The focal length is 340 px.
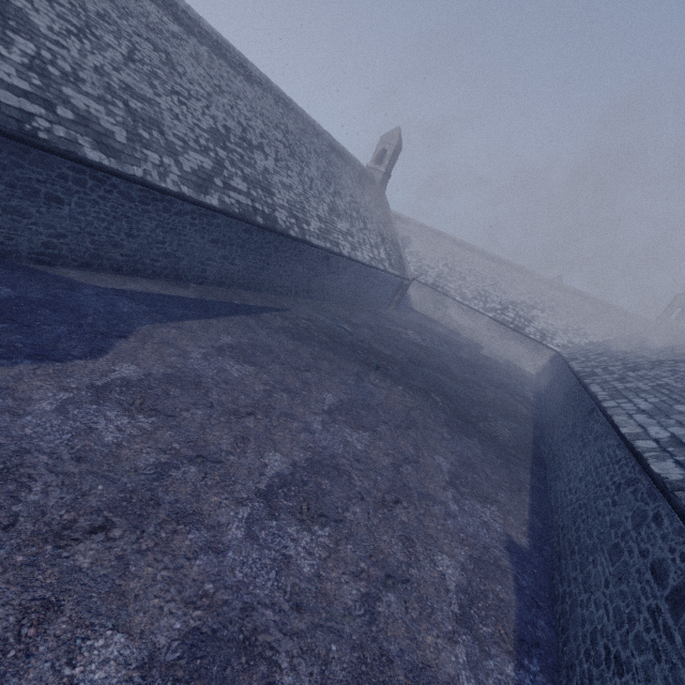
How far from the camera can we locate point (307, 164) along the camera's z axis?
729 inches

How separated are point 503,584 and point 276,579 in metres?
4.06

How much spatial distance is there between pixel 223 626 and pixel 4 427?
3.71 metres

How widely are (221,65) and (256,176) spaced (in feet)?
17.2

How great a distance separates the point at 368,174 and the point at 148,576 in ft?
94.5

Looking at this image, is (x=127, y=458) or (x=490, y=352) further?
(x=490, y=352)

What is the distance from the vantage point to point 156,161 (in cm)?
998

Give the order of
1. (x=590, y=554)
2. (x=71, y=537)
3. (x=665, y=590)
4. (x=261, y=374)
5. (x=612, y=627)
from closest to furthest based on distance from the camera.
(x=71, y=537)
(x=665, y=590)
(x=612, y=627)
(x=590, y=554)
(x=261, y=374)

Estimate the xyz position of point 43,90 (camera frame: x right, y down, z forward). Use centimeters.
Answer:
(-683, -575, 782)

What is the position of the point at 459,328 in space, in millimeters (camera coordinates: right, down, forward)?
(12094, -1491, 35344)

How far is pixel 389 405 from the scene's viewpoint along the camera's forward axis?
10516mm

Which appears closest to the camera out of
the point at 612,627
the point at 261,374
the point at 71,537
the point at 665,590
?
the point at 71,537

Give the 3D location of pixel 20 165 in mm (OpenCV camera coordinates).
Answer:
(-7065, -3891, 7523)

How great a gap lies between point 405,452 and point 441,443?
1870mm

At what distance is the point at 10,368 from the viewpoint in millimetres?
5293

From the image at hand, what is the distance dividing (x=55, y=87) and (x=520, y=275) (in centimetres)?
3941

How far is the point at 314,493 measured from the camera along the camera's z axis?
5750 millimetres

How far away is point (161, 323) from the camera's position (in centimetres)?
875

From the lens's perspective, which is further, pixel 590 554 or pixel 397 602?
pixel 590 554

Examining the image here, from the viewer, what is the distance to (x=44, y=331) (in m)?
6.46

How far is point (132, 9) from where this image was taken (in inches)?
442

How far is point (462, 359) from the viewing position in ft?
75.6
